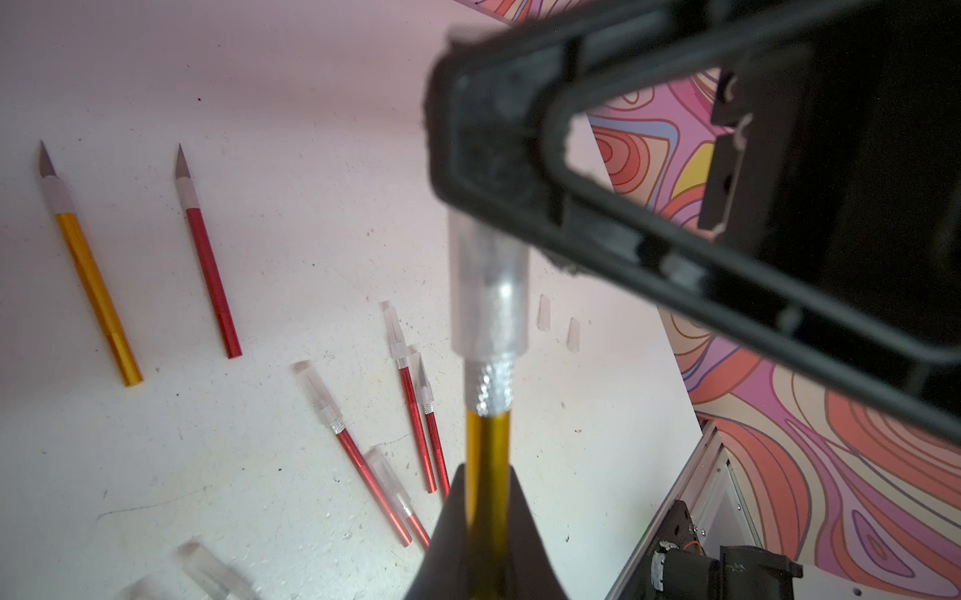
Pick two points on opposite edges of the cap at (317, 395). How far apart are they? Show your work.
Actual size: about 5.4 cm
Edge pixels: (298, 362), (340, 432)
Size in the image = sqrt((340 - 298)^2 + (432 - 362)^2) = 82 px
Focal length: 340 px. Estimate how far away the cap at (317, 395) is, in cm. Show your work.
Depth = focal length * actual size / size in the image = 340 * 5.4 / 82 = 22.4 cm
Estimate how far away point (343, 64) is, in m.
0.319
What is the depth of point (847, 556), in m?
0.513
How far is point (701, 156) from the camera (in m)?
0.553
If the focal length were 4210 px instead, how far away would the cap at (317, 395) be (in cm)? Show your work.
Depth = focal length * actual size / size in the image = 4210 * 5.4 / 82 = 277.2 cm
